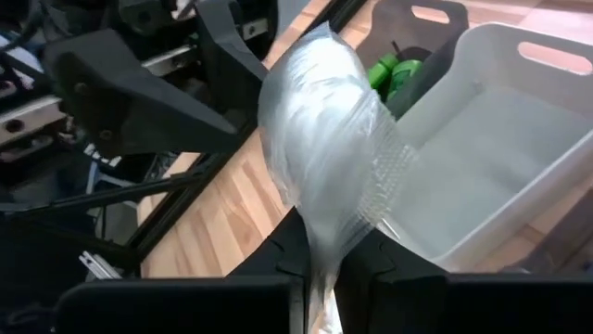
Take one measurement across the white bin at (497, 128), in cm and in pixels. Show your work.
Physical span ≈ 19.5 cm
Edge pixels: (486, 254), (505, 25)
Span in the image = √((505 - 486)² + (254 - 25)²) = 230 px
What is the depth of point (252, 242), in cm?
44.4
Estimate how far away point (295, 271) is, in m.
0.060
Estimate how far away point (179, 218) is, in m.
0.610
